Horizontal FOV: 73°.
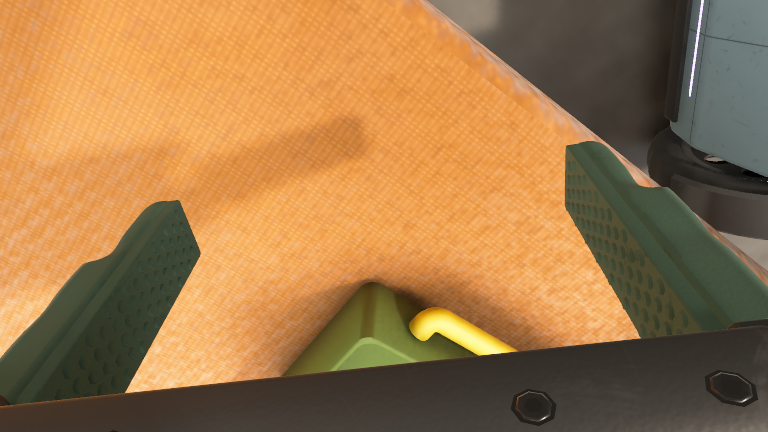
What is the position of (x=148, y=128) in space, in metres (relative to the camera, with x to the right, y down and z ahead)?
(-0.105, -0.039, 0.233)

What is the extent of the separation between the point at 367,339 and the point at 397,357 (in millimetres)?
70

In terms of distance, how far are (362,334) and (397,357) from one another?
0.225 feet

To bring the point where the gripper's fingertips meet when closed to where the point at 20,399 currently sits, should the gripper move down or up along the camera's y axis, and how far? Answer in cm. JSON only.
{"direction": "down", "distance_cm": 3.6}

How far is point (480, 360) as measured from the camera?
0.211 ft

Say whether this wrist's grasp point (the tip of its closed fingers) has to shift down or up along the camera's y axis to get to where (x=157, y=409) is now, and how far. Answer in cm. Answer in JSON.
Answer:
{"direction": "down", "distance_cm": 2.8}

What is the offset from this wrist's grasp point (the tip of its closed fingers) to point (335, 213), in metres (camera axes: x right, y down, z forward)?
(-0.020, 0.003, 0.102)

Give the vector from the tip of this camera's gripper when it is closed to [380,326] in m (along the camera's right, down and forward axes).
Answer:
(0.002, 0.056, 0.092)

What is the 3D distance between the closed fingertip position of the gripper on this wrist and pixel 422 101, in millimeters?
88

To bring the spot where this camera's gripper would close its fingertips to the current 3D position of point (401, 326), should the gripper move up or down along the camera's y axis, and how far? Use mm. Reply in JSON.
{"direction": "down", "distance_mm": 58}

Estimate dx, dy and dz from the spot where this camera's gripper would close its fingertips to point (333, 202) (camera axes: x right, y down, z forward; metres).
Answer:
(-0.021, -0.003, 0.099)

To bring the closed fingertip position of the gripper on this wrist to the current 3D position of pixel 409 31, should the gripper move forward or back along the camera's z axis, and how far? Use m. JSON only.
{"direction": "forward", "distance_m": 0.059}

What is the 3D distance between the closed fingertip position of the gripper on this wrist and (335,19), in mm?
95

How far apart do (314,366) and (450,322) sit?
0.074m

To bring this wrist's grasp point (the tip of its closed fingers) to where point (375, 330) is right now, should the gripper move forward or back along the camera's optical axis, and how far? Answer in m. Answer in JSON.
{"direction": "forward", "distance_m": 0.088}

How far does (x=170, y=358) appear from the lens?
306 millimetres

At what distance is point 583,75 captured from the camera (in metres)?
0.957

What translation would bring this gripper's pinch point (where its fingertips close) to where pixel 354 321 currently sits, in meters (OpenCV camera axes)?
(-0.011, 0.055, 0.100)

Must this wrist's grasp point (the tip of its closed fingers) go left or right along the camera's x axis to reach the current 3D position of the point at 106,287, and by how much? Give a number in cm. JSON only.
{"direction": "left", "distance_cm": 5.9}

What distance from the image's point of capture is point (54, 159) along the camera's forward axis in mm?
241
